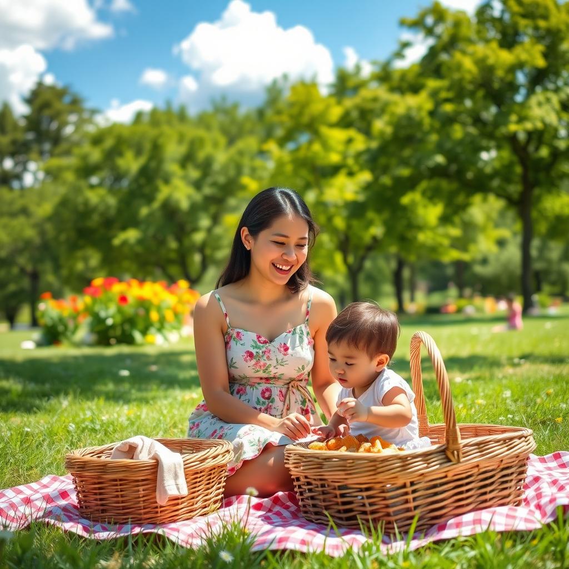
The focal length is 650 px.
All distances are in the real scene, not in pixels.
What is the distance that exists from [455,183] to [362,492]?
19.0 metres

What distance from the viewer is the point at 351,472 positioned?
99.8 inches

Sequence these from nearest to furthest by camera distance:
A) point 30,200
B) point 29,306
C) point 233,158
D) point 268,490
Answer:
point 268,490 → point 233,158 → point 30,200 → point 29,306

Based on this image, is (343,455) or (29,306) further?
(29,306)

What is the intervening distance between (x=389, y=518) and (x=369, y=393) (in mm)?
675

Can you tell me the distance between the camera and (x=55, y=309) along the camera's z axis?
14648mm

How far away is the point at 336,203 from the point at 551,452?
65.5 ft

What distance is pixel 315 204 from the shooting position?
899 inches

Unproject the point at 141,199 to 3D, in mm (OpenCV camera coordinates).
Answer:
(-6512, -3897, 29562)

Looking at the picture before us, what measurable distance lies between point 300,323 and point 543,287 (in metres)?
43.1

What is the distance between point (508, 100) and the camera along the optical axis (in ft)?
62.4

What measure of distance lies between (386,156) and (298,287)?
17344 mm

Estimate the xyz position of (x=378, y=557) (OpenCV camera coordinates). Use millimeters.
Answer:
(315, 920, 2180)

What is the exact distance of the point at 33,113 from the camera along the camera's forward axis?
4381cm

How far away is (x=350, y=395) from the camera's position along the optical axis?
3.23m

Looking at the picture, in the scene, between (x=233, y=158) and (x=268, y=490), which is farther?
(x=233, y=158)

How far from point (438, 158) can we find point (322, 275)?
10275mm

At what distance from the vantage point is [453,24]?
64.8ft

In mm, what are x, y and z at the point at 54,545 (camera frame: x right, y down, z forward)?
(-891, 1013, 2508)

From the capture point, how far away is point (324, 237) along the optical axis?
25.0 meters

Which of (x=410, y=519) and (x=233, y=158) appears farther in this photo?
(x=233, y=158)

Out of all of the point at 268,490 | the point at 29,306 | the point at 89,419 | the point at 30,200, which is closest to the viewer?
the point at 268,490

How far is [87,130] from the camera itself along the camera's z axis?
36625 millimetres
